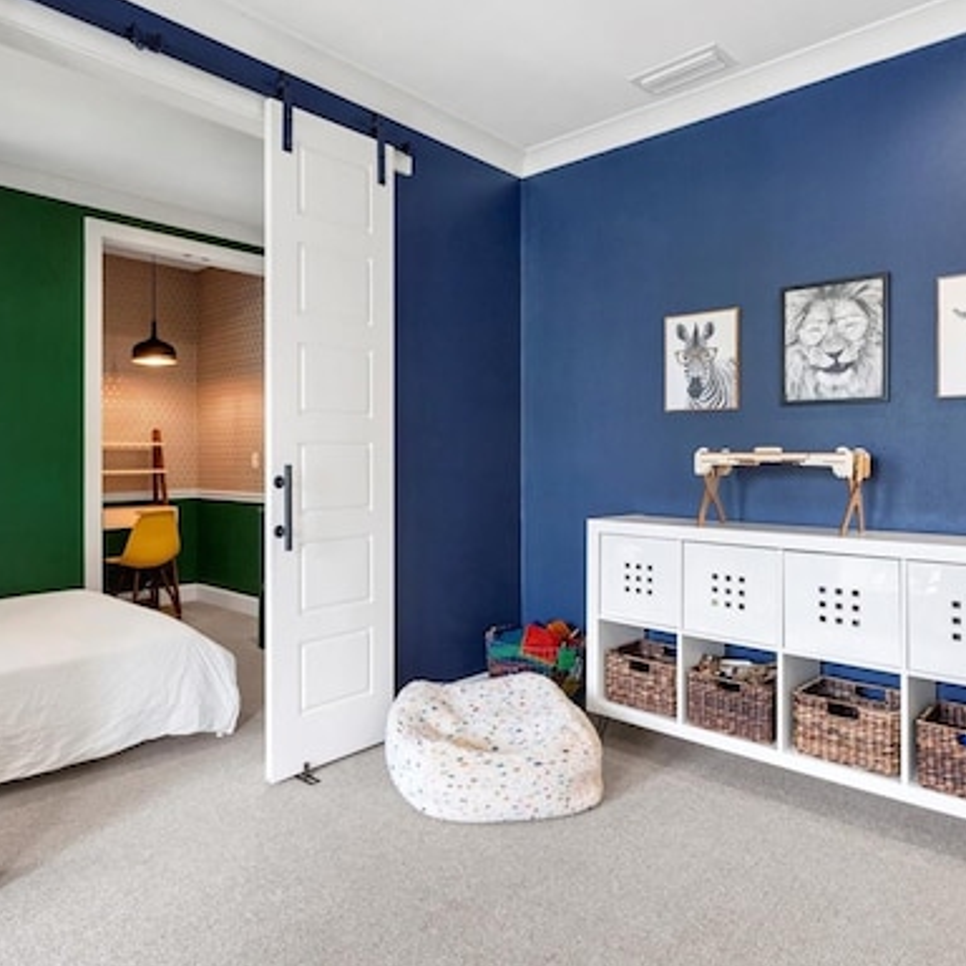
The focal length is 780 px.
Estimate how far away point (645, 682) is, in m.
3.123
